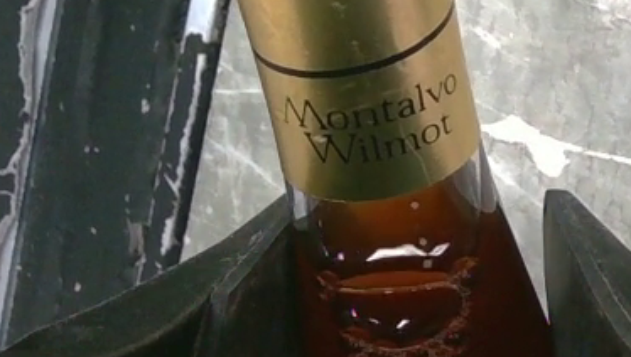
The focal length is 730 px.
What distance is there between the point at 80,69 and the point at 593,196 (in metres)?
0.200

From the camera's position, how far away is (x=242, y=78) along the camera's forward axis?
0.934 feet

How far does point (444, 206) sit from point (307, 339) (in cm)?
3.4

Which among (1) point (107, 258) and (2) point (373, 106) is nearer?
(2) point (373, 106)

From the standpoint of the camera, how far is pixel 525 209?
10.19 inches

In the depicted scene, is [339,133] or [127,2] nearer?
[339,133]

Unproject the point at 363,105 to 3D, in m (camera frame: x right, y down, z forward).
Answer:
(0.007, -0.010, 0.097)

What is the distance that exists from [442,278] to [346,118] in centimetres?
3.0

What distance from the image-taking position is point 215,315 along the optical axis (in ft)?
0.288

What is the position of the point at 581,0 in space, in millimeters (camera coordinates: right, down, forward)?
(93, -62, 242)

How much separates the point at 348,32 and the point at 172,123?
0.690 feet

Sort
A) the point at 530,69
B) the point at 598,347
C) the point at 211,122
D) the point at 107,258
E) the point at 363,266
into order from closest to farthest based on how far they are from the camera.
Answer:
the point at 598,347 → the point at 363,266 → the point at 530,69 → the point at 211,122 → the point at 107,258

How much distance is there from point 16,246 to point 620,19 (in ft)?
0.816

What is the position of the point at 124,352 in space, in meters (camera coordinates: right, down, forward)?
(-0.016, 0.015, 0.071)

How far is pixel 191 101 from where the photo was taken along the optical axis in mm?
291

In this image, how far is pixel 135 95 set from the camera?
0.296 metres

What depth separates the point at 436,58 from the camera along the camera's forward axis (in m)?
0.097

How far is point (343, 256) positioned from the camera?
11.1 cm

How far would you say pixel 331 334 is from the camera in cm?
11.8

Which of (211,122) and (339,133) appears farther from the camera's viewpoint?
(211,122)

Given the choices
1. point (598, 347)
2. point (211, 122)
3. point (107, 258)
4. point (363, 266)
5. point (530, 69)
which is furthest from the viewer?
point (107, 258)

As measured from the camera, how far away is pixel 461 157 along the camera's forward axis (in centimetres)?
10.6
